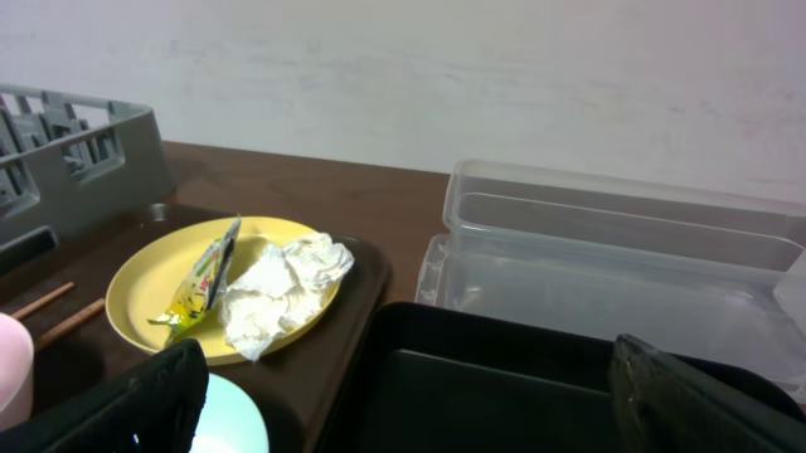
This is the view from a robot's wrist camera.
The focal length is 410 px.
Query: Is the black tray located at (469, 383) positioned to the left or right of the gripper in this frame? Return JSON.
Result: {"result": "right"}
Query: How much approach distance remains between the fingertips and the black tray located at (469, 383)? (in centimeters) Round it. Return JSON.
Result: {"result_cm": 15}
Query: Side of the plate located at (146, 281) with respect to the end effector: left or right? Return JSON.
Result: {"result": "left"}
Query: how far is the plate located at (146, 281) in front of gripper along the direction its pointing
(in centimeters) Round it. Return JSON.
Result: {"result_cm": 22}
